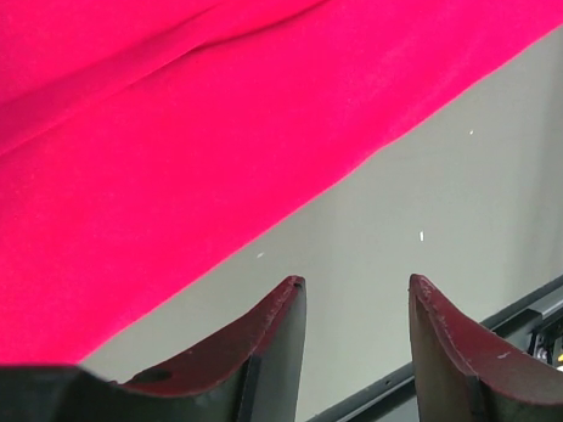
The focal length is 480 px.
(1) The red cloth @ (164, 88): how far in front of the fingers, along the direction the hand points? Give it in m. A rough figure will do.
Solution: 0.10
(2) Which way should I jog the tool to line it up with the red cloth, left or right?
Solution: left
